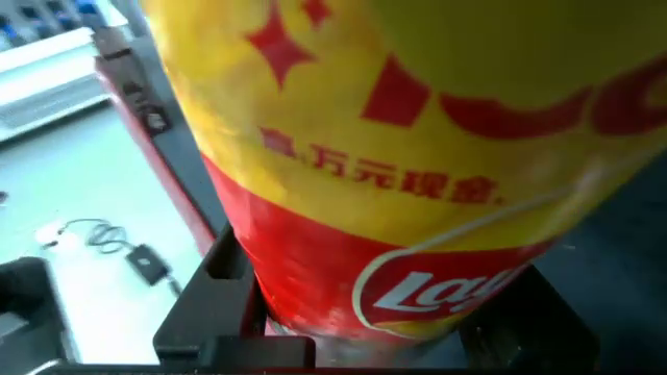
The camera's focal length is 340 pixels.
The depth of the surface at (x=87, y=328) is 4.4 ft.
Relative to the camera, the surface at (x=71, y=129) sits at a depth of 6.9 ft.
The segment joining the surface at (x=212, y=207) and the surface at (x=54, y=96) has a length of 7.3 ft.
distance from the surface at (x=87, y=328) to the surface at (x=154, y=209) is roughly 1.8 ft
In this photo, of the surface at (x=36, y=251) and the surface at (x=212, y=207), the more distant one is the surface at (x=36, y=251).
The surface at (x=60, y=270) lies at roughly 4.9 ft from the camera.
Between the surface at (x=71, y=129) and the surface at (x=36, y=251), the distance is 2.9 ft.
